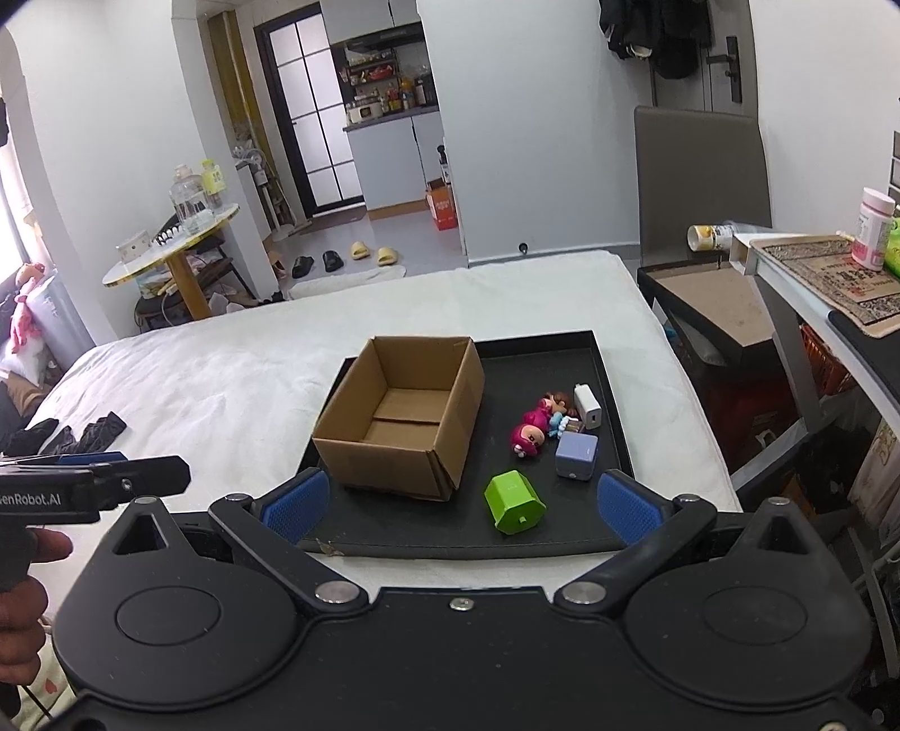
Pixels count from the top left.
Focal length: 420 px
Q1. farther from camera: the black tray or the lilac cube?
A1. the black tray

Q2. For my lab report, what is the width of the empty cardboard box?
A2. 172 mm

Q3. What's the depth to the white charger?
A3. 485 mm

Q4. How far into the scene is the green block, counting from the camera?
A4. 388 mm

